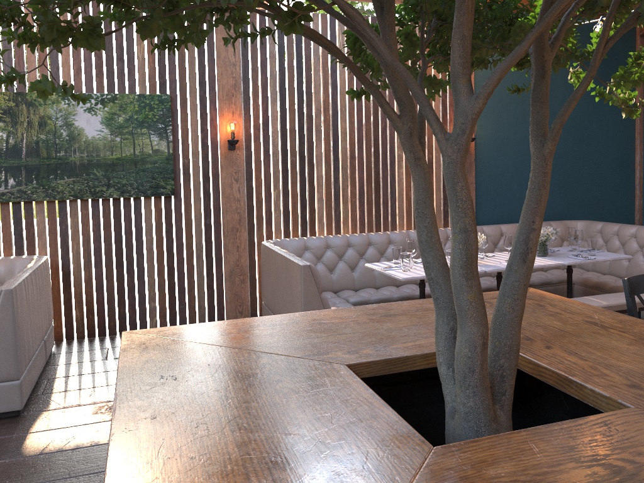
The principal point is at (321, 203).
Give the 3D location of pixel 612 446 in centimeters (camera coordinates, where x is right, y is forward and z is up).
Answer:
(58, 110, -48)

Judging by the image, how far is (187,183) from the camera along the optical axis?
220 inches

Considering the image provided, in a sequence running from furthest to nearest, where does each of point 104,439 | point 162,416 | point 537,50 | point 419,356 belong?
1. point 104,439
2. point 419,356
3. point 537,50
4. point 162,416

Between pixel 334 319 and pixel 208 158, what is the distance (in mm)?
3849

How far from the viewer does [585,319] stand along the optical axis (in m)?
2.01

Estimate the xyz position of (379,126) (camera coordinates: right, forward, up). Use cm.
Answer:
(65, 625, 87)

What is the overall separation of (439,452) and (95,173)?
4.85m

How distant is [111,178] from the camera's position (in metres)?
5.31

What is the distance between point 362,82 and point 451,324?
0.68 metres

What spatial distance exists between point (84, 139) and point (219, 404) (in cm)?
447

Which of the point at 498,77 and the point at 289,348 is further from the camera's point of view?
the point at 289,348

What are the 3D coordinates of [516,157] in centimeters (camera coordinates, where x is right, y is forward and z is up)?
(239, 684, 57)

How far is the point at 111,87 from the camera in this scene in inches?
210

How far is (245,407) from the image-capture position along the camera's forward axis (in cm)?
134

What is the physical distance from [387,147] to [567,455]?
5.35 metres

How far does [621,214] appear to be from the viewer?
7387 millimetres

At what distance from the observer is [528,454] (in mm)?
1085

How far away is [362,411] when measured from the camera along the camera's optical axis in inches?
51.0

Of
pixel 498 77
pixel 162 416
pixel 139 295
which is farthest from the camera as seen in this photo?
pixel 139 295

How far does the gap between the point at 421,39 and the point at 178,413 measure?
1.32 metres

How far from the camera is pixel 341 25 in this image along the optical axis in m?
6.01

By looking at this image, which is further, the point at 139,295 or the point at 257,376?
the point at 139,295

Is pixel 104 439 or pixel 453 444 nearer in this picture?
pixel 453 444
